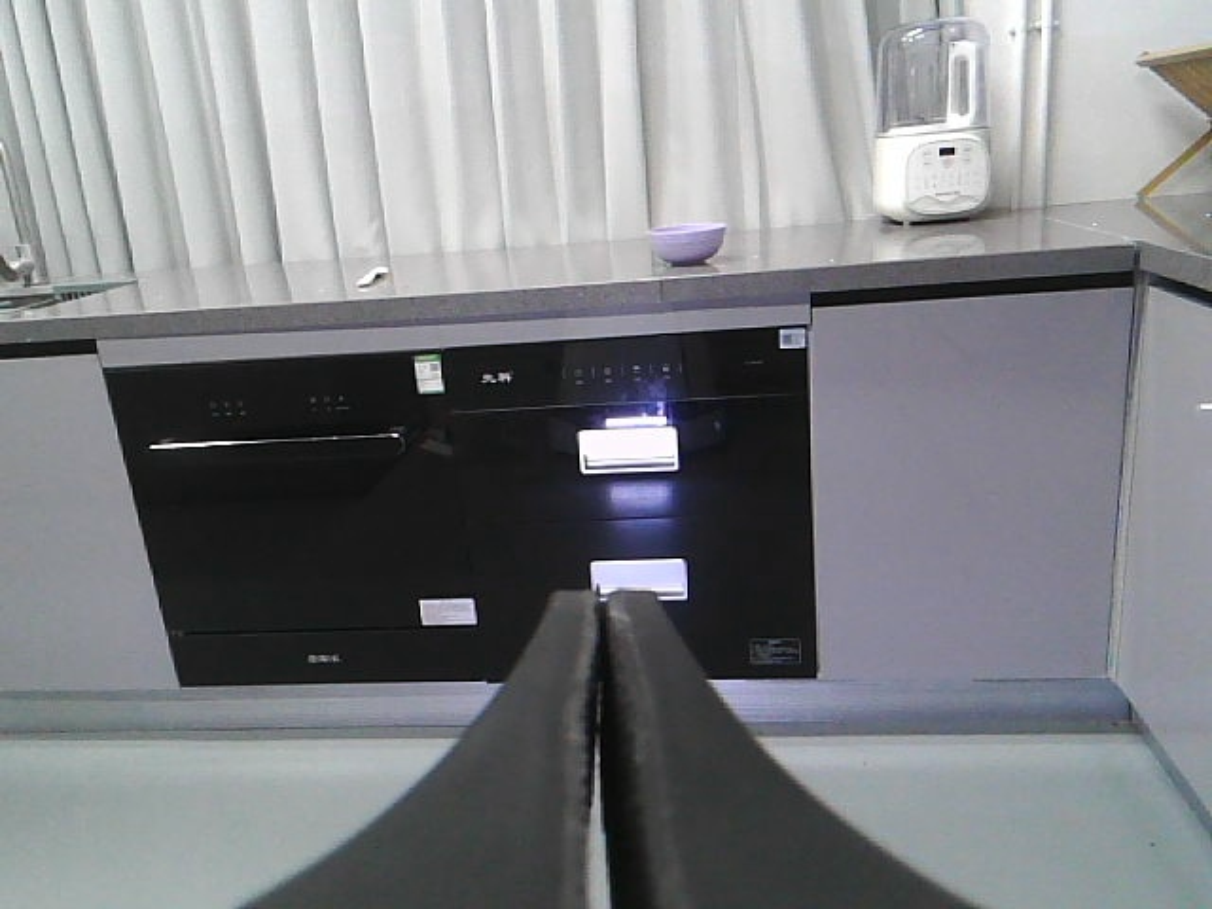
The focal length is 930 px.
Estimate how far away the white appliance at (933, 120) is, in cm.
183.4
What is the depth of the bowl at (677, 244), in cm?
150.4
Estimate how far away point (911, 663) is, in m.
1.594
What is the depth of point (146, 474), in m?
1.646
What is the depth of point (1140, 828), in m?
1.367
